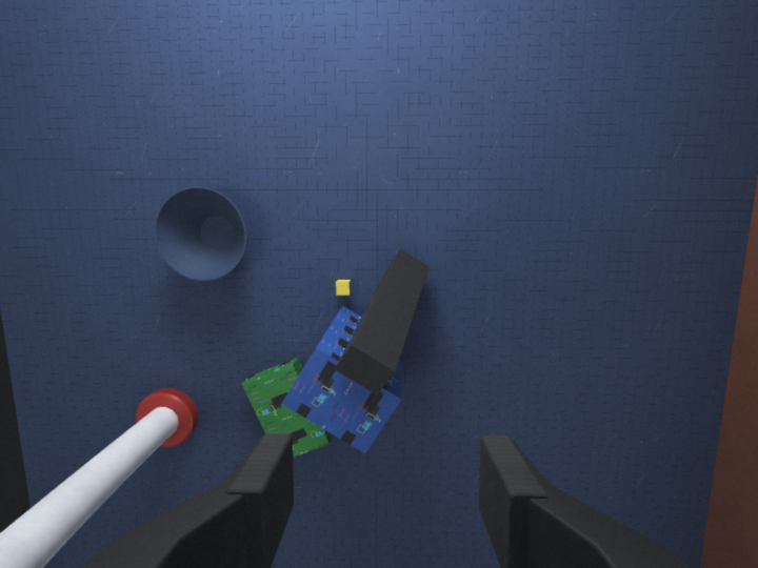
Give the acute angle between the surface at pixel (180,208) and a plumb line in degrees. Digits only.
34
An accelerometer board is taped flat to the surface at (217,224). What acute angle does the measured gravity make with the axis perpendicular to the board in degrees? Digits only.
0
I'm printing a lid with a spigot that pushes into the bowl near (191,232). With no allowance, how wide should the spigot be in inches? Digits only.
4.8
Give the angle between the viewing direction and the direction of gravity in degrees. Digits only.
10
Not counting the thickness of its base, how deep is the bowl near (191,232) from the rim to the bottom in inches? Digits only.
2.1
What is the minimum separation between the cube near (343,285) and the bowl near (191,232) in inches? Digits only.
5.2
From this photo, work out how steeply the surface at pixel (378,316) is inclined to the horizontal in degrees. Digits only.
68
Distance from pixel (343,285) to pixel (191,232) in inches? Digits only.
9.2
